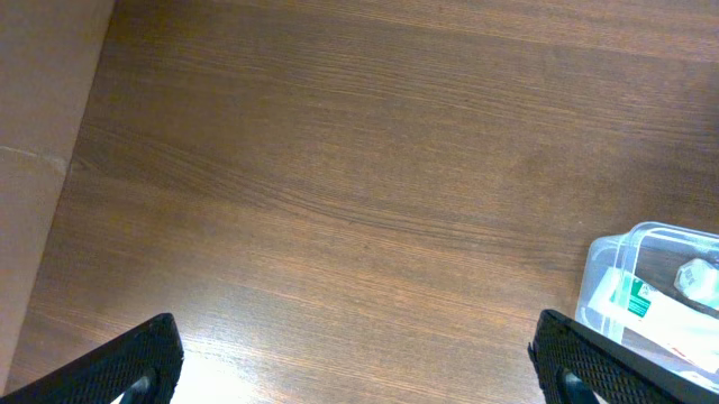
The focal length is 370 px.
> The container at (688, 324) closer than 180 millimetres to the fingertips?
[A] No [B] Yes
A
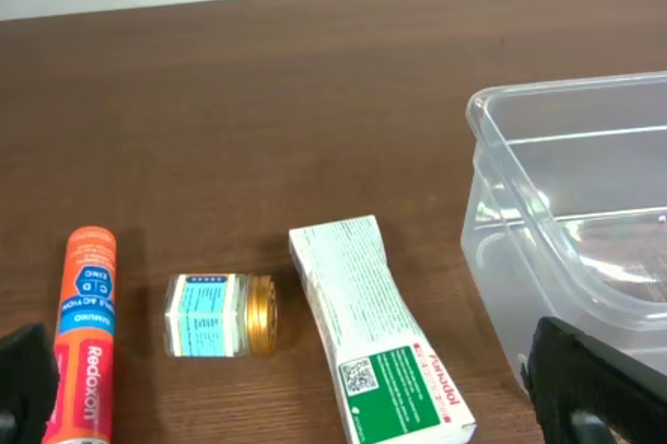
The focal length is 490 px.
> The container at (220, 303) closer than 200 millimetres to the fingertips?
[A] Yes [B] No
A
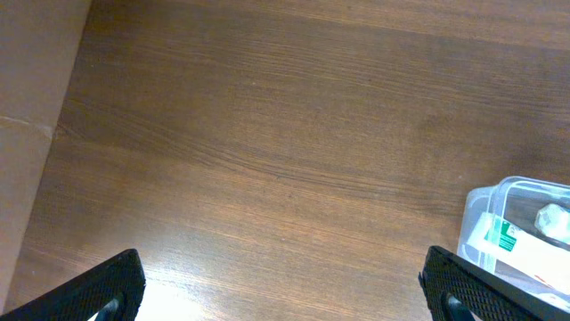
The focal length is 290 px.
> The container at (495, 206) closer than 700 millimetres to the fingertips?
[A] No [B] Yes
B
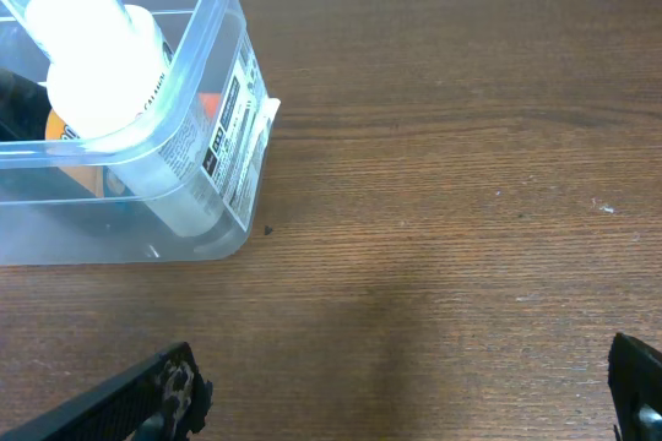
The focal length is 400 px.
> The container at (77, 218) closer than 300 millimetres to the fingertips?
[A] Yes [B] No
A
